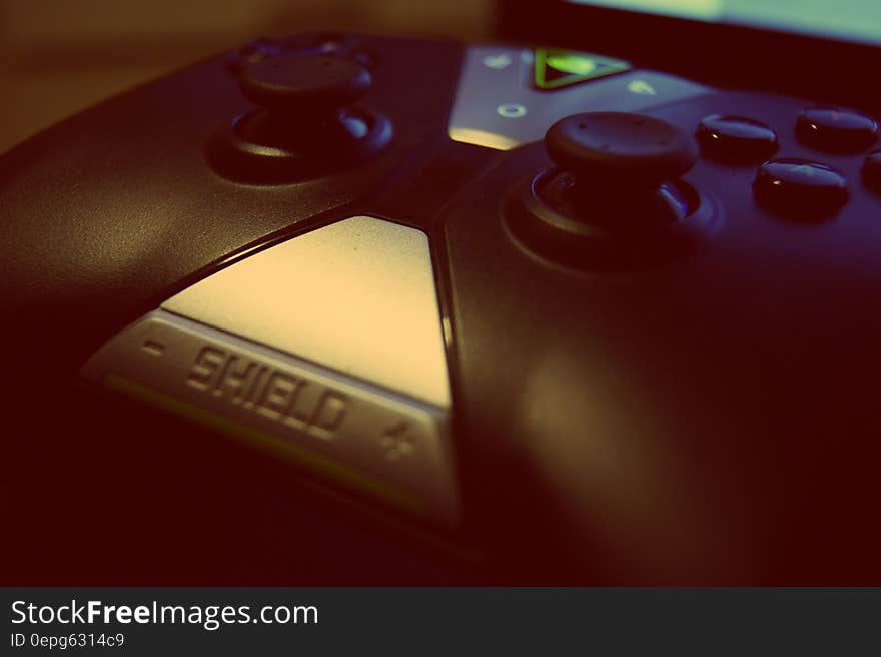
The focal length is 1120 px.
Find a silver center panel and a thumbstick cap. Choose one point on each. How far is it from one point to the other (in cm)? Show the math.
Silver center panel: at (312, 362), depth ≈ 12.3 cm
Thumbstick cap: at (621, 148), depth ≈ 12.5 cm
Offset in the image plane ≈ 4.2 cm
Depth offset = 12.5 - 12.3 = 0.2 cm
Straight-line distance = √(offset in the image plane² + depth offset²) = √(4.2² + 0.2²) = 4.2 cm
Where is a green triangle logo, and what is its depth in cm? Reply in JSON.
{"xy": [572, 67], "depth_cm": 17.7}
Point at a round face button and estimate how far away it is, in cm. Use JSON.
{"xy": [800, 188], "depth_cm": 13.3}
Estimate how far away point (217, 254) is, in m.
0.136
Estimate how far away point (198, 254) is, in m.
0.136
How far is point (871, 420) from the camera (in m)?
0.114
